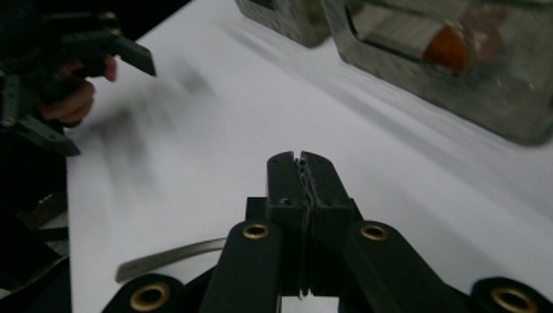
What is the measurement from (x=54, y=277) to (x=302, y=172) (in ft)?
1.399

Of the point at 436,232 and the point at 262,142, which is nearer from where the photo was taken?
the point at 436,232

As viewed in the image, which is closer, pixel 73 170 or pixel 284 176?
pixel 284 176

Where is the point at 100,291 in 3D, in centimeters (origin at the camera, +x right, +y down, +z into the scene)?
(-12.3, 9.4, 22.3)

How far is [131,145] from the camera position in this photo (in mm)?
320

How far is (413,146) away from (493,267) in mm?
72

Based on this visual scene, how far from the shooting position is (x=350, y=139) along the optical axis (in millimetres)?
210

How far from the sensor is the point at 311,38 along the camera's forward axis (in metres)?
0.280

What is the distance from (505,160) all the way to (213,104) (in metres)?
0.225

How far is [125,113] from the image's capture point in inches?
14.51

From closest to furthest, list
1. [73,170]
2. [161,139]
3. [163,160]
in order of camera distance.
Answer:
[163,160] → [161,139] → [73,170]

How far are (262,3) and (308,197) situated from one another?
0.915 ft

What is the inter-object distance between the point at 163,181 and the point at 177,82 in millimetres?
142

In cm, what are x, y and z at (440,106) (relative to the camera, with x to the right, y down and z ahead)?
(9.5, -2.9, 19.3)

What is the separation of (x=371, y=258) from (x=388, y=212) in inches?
4.50

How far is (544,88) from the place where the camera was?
0.451 feet

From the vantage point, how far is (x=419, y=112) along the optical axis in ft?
0.653

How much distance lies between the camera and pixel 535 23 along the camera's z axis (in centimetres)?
11.5

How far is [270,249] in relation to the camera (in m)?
0.064

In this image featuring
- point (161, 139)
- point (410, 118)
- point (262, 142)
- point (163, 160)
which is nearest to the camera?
point (410, 118)

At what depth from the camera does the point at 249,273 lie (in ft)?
0.189

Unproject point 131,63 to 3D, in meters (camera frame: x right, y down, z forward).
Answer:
(-0.130, -0.083, 0.288)

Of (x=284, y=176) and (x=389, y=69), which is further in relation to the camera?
(x=389, y=69)
